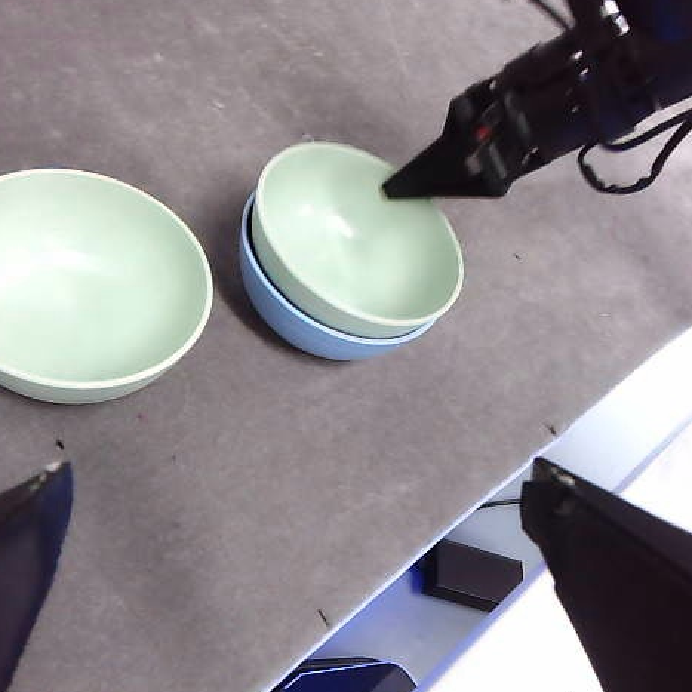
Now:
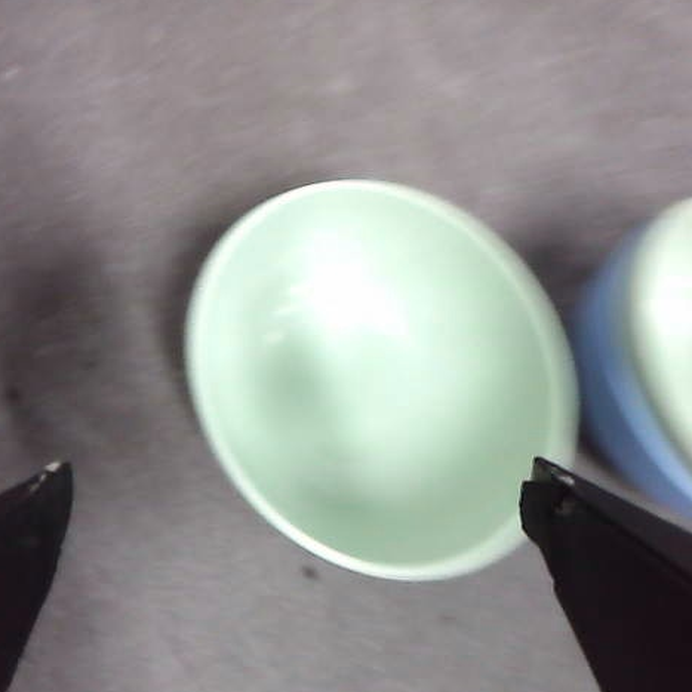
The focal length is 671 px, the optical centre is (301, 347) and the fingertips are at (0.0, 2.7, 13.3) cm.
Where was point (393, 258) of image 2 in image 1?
[82, 223]
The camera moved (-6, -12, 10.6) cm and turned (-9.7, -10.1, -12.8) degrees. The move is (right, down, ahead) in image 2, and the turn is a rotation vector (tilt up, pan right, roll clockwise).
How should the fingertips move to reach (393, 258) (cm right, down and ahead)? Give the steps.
Same point in image 1: (82, 223)
Lens distortion: small
With the camera's turn undone = (82, 223) rotated by (9.7, 10.1, 12.8) degrees = (244, 74)
Disparity in y = 74 - 258 = -184 px
Pixels from centre = 74 - 347 = -273 px
Depth = (focal length * move down - pixels from centre * move ahead) / disparity = (671 * (-12) - (-273) * 10.6) / (-184) = (-8052 - (-2893.8)) / (-184) = -5158.2 / (-184) = 28.0 cm
Right of the camera = (x - centre x) * depth / focal length = (393 - 301) * 28.0 / 671 = 3.8 cm
Down from the camera = (y - centre y) * depth / focal length = (258 - 347) * 28.0 / 671 = -3.7 cm
Offset = (right, down, depth) - fingertips = (3.8, -3.7, 28.0) - (0.0, 2.7, 13.3) = (3.8, -6.4, 14.7) cm
Between the fingers? no
